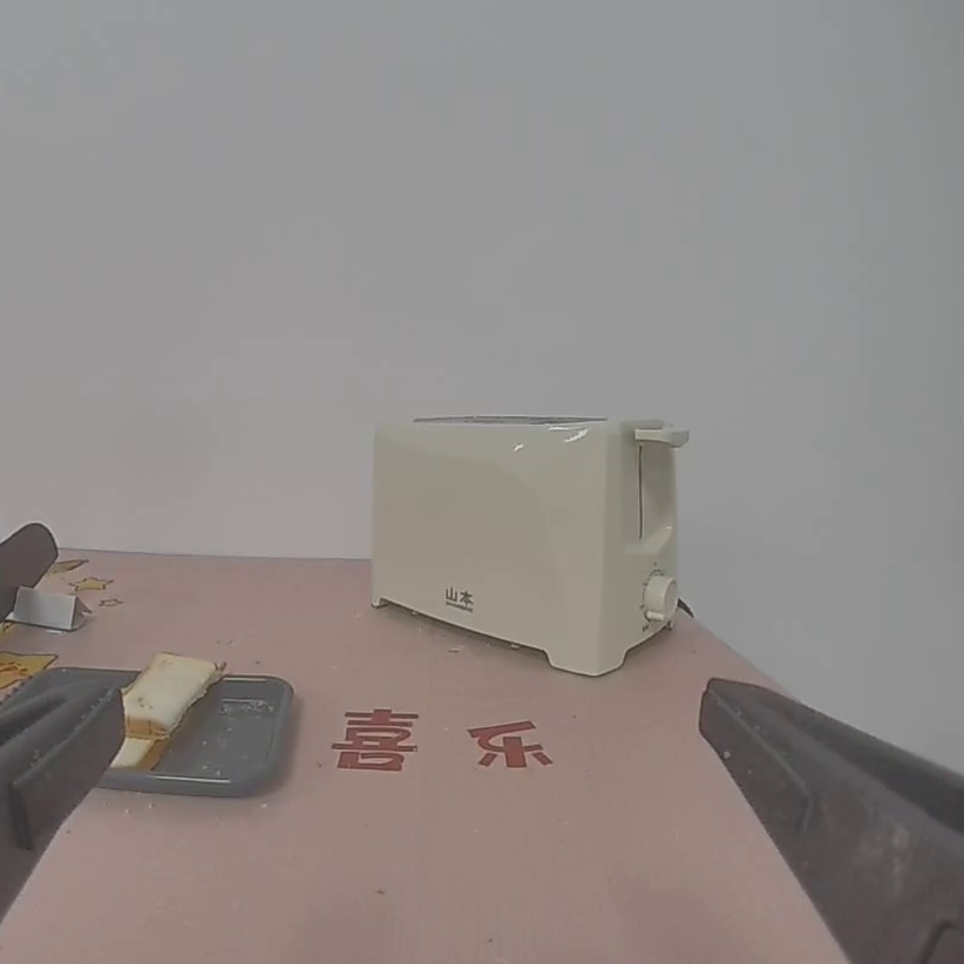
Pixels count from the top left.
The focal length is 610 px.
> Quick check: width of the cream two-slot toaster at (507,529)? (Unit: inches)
About 6 in.
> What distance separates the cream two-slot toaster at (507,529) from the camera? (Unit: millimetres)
About 399 mm.
